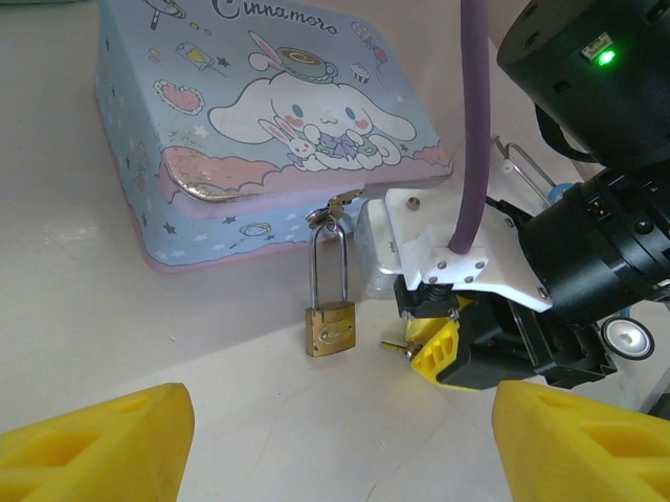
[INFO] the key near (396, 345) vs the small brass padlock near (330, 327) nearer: the small brass padlock
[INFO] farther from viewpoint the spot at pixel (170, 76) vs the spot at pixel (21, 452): the spot at pixel (170, 76)
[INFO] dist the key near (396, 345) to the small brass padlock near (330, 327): 0.059m
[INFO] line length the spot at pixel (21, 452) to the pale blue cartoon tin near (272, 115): 0.159m
